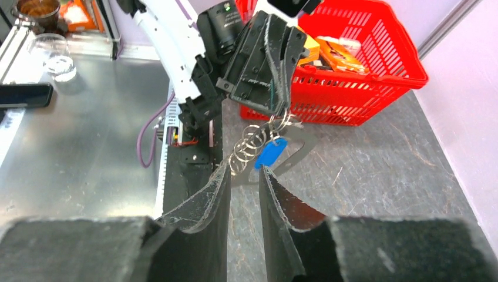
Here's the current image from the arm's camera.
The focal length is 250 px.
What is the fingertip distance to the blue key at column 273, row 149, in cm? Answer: approx. 9.0 cm
